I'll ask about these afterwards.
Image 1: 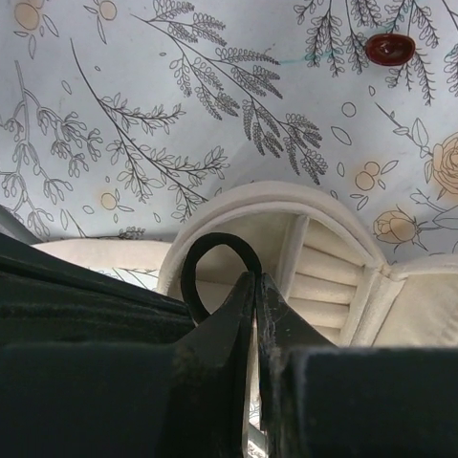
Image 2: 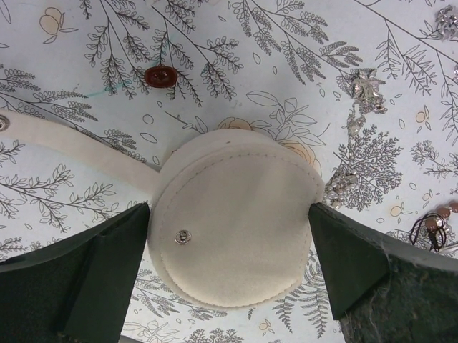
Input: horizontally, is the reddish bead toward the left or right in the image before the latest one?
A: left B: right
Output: B: right
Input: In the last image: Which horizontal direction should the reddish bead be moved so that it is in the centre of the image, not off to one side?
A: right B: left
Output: A: right
